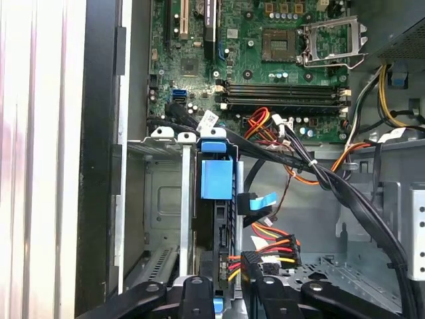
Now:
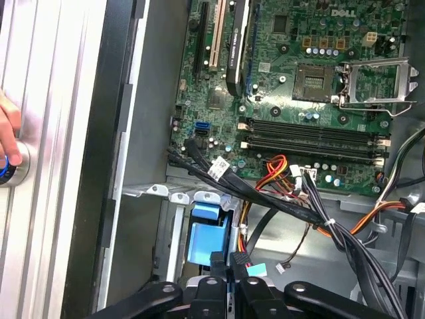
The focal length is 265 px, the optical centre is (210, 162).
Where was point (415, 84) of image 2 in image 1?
[365, 38]
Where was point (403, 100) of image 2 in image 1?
[357, 53]
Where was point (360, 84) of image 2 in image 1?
[319, 44]
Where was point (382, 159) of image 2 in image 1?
[346, 107]
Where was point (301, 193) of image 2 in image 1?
[284, 140]
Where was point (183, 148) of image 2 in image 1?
[163, 116]
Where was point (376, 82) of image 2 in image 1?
[331, 41]
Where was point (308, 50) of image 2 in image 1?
[271, 15]
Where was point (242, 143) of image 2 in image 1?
[222, 105]
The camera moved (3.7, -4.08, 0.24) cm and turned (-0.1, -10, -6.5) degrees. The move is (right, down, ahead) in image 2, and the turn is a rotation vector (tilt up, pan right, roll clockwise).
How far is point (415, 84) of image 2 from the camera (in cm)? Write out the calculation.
In image 1: (365, 38)
Lens distortion: small
Corrected for the turn = (365, 38) rotated by (0.1, 10, 6.5) degrees = (451, 44)
Parallax in y = 44 - 84 = -40 px
Pixels from centre = 44 - 162 = -118 px
Depth = (focal length * move down - pixels from centre * move ahead) / parallax = (265 * (-4.08) - (-118) * 0.24) / (-40) = (-1081.2 - (-28.32)) / (-40) = -1052.88 / (-40) = 26.3 cm
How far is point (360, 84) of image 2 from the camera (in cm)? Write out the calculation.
In image 1: (319, 44)
Lens distortion: small
Corrected for the turn = (319, 44) rotated by (0.1, 10, 6.5) degrees = (393, 49)
Parallax in y = 49 - 84 = -35 px
Pixels from centre = 49 - 162 = -113 px
Depth = (focal length * move down - pixels from centre * move ahead) / parallax = (265 * (-4.08) - (-113) * 0.24) / (-35) = (-1081.2 - (-27.12)) / (-35) = -1054.08 / (-35) = 30.1 cm
